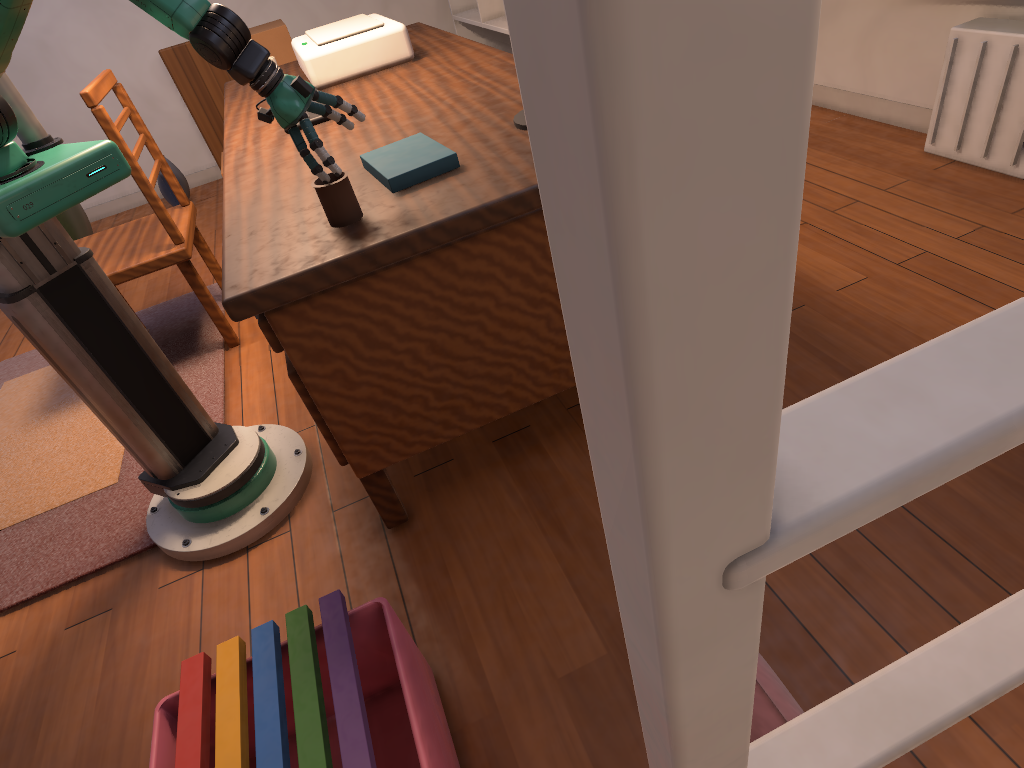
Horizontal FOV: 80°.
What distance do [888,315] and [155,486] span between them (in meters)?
2.168

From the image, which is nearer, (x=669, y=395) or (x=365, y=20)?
(x=669, y=395)

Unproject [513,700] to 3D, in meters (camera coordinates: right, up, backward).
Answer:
(0.003, -0.619, -1.184)

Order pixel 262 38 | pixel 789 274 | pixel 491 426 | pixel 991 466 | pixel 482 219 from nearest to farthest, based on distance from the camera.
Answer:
pixel 789 274 → pixel 482 219 → pixel 991 466 → pixel 491 426 → pixel 262 38

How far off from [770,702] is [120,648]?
1.465m

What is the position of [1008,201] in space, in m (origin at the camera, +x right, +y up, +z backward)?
(1.723, 0.633, -2.103)

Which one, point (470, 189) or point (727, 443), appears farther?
point (470, 189)

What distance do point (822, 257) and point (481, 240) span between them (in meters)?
1.443

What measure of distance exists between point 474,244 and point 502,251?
63 millimetres

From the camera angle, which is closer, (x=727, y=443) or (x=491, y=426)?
(x=727, y=443)

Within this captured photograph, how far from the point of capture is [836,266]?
2.029m

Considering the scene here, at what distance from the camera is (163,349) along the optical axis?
2.561 metres

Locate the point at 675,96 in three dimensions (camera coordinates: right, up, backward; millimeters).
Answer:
(42, 74, -156)

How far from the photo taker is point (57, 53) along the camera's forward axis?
3741 mm

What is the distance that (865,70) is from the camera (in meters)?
2.770

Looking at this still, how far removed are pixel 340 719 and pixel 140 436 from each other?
1043mm

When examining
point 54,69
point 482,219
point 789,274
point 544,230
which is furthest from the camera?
point 54,69

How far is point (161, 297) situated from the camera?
3.022 metres

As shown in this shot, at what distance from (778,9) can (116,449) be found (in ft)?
7.905

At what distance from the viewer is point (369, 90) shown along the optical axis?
2076 mm

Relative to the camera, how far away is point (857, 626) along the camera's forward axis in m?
1.153

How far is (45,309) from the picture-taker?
1.351 meters

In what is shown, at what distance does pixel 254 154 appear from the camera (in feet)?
5.762
